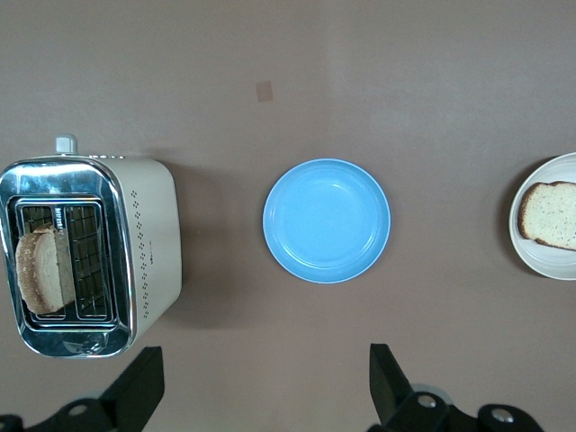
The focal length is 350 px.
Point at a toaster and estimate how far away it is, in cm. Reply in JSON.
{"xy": [109, 207], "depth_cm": 39.8}
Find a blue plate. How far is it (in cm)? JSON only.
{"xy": [327, 211], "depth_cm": 55.9}
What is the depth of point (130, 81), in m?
0.550
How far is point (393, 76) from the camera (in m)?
0.530
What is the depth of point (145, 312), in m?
0.451
